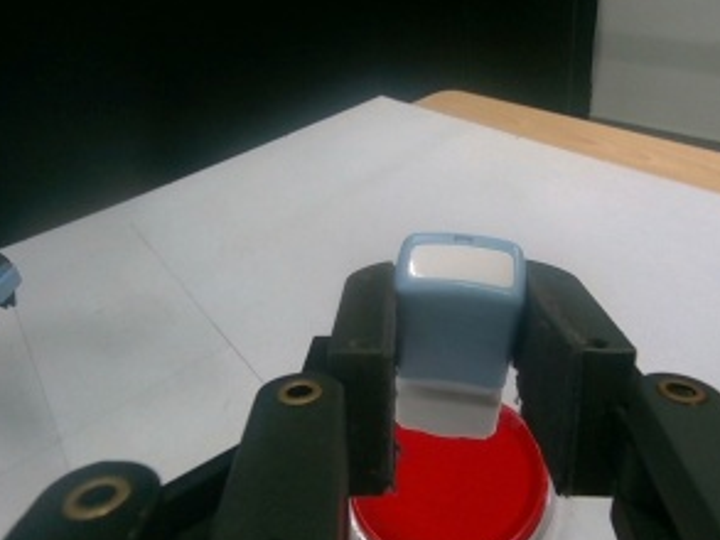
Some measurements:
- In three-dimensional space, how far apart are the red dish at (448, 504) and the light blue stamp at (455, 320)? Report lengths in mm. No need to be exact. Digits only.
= 126
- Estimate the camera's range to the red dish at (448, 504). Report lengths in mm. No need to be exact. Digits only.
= 189
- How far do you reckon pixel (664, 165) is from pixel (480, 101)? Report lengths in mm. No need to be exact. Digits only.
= 231
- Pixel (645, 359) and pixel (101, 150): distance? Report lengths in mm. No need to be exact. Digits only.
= 609
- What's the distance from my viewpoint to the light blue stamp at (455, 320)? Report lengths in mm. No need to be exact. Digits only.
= 91
